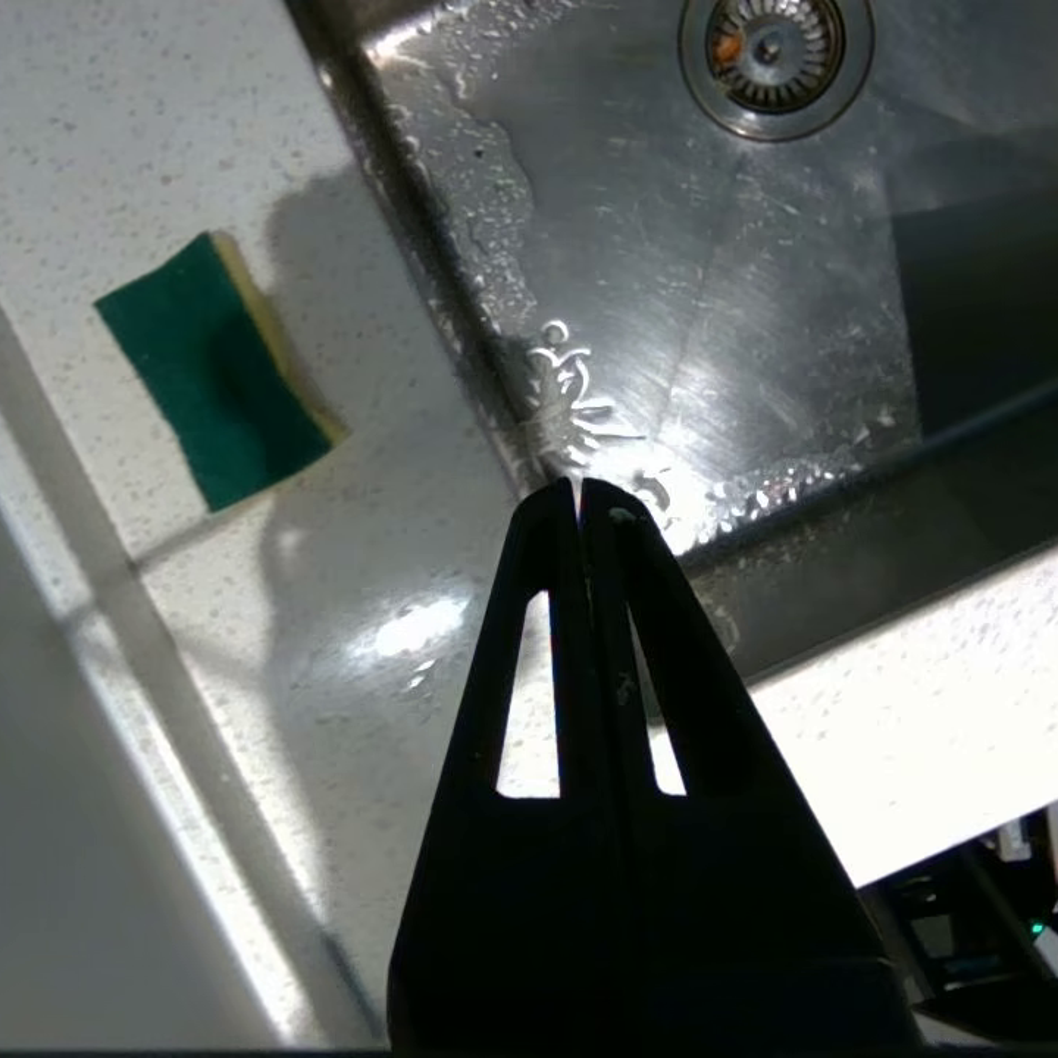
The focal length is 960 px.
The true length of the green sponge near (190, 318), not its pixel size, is 10 centimetres.
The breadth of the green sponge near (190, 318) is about 6 centimetres.
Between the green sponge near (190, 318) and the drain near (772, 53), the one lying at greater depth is the drain.
